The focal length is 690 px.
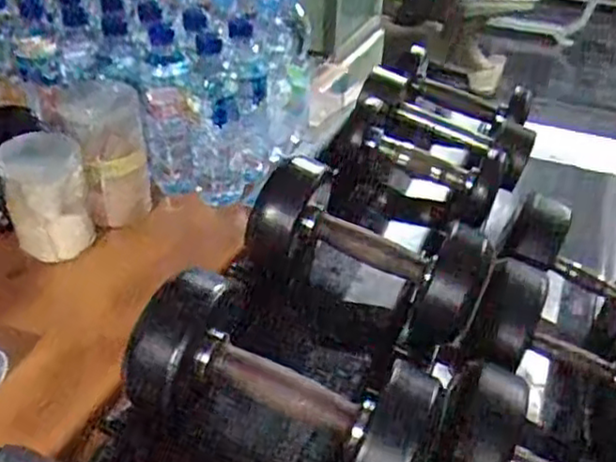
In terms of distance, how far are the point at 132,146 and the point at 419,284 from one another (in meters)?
0.455

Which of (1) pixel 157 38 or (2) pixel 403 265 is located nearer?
(2) pixel 403 265

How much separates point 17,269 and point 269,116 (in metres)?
0.406

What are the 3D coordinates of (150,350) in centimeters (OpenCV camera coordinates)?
(-12.2, 9.3, 54.5)

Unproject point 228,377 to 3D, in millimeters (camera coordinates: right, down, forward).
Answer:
(-62, 116, 550)

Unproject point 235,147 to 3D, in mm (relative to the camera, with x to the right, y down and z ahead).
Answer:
(-101, -116, 973)

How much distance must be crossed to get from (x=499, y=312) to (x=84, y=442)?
0.599 metres

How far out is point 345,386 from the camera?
62.9 cm

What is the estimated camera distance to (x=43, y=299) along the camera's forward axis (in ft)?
2.662

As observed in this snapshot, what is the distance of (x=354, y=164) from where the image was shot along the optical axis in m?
0.923

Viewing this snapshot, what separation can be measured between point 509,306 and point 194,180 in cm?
48.5

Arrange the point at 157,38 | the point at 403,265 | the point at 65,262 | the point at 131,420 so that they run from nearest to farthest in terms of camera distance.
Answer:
the point at 131,420 → the point at 403,265 → the point at 65,262 → the point at 157,38

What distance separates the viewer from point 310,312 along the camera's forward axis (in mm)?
736

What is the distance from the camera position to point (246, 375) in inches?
21.67

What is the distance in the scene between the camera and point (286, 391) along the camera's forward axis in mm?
545

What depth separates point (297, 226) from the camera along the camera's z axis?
0.721 m

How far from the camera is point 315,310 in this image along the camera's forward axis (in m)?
0.736

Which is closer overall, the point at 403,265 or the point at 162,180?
the point at 403,265

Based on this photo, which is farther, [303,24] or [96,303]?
[303,24]

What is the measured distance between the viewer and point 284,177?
0.714 m

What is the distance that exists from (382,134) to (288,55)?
25.8 cm

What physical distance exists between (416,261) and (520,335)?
334 mm

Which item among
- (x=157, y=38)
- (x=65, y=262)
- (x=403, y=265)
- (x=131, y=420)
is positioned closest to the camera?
(x=131, y=420)
